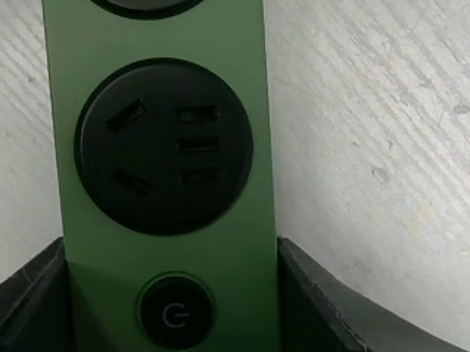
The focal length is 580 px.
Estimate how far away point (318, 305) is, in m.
0.10
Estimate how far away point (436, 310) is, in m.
0.15
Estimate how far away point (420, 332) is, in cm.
8.8
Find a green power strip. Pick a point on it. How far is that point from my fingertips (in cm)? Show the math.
Where the fingertips would meet: at (177, 252), depth ≈ 14.9 cm
Green power strip: at (159, 115), depth ≈ 11.5 cm
Forward = object depth - fingertip depth = 11.5 - 14.9 = -3.4 cm
Right of the fingertips ≈ -0.3 cm
Down from the fingertips ≈ -3.1 cm
Total distance = √(forward² + right² + down²) = √((-3.4)² + (-0.3)² + (-3.1)²) = 4.6 cm
